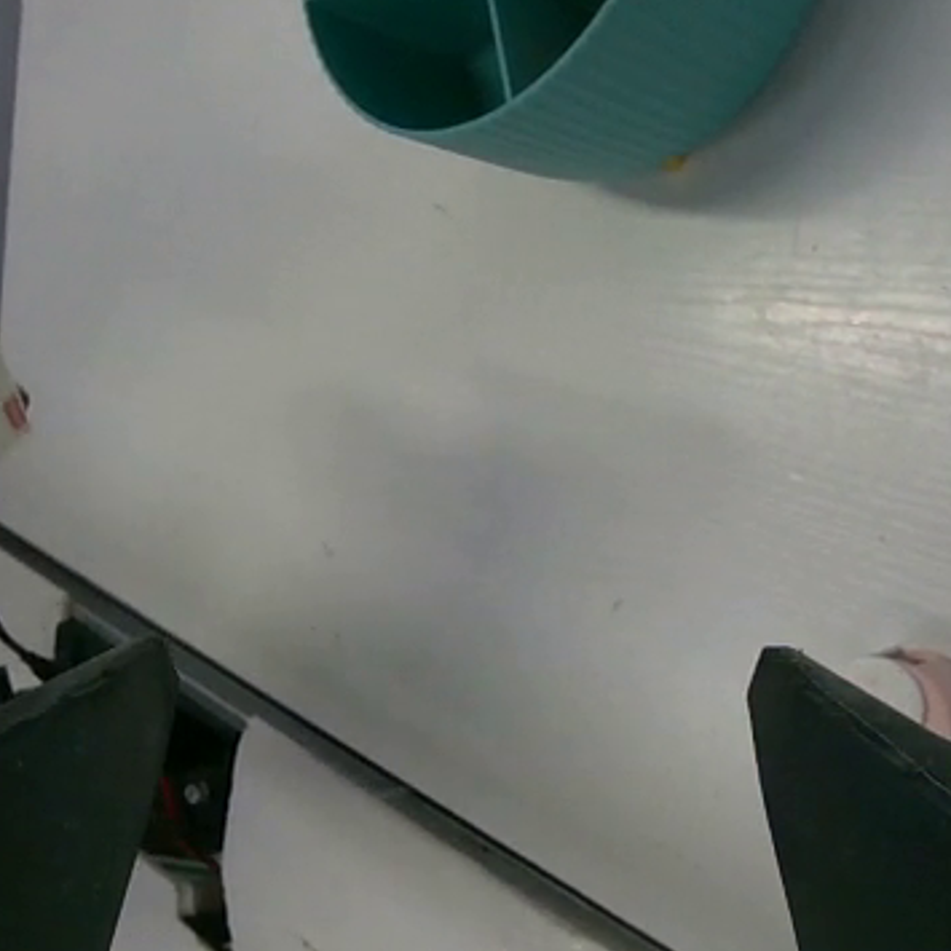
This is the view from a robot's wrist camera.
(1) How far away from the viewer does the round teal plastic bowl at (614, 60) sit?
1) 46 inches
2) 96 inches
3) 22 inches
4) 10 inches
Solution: 4
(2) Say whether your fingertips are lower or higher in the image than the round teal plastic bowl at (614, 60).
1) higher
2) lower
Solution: 2
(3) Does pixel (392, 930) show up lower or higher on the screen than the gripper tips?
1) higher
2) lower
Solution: 2
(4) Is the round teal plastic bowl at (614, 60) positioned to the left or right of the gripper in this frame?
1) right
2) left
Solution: 1
